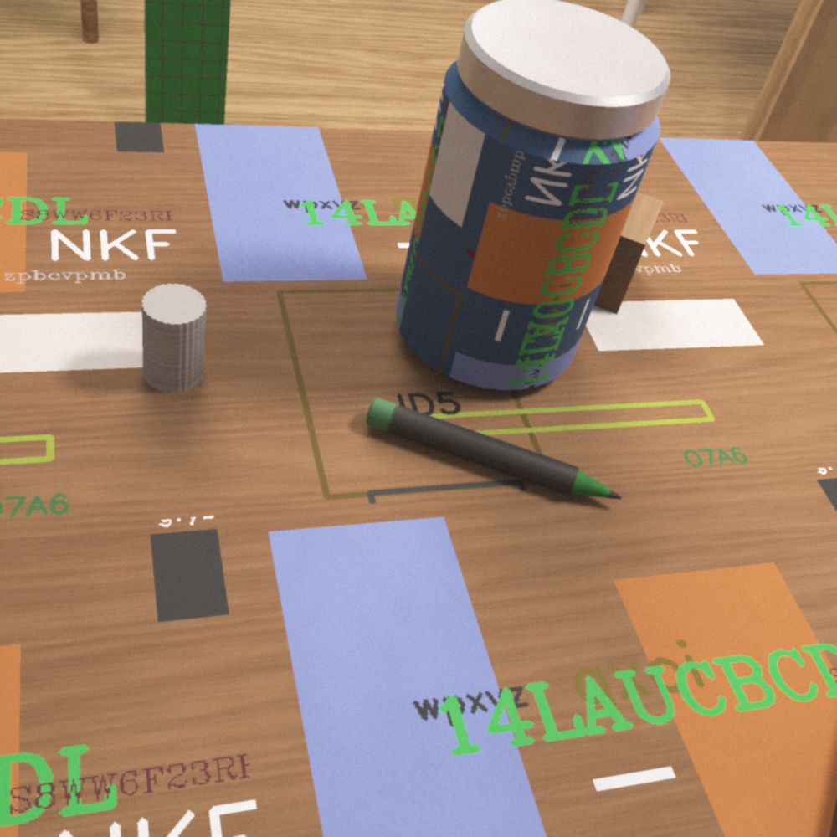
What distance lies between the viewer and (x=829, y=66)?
5.623 ft

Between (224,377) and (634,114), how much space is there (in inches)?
6.56

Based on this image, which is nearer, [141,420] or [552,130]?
[552,130]

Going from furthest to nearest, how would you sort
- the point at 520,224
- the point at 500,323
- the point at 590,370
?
1. the point at 590,370
2. the point at 500,323
3. the point at 520,224

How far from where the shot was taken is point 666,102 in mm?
2062

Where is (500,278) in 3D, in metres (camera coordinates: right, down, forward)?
(0.028, -0.047, 0.350)

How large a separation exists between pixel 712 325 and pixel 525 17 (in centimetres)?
17.0

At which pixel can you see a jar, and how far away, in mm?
(526, 189), 325 mm

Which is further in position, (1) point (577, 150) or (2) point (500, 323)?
(2) point (500, 323)

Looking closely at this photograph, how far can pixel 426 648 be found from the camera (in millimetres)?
310

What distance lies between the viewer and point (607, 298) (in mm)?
438

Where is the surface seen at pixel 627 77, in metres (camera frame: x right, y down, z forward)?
(0.064, -0.105, 0.319)

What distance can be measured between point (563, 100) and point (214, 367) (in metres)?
0.156

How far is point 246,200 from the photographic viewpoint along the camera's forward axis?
17.73 inches

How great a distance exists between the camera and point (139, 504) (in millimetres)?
328

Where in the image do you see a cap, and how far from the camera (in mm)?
(173, 337), 345 mm

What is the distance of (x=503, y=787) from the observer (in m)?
0.284

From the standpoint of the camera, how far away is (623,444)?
386 millimetres

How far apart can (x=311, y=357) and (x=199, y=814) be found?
17.6cm
